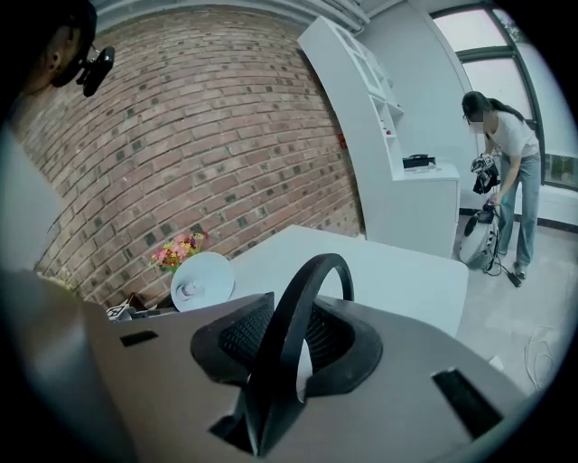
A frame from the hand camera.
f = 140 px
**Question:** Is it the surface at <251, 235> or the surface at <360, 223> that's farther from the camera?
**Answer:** the surface at <360, 223>

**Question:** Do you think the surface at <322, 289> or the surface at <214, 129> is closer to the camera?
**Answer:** the surface at <322, 289>

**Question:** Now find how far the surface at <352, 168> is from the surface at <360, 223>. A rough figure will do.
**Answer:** 17 inches

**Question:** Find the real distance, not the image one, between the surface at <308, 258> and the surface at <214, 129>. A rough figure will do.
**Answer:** 24 inches

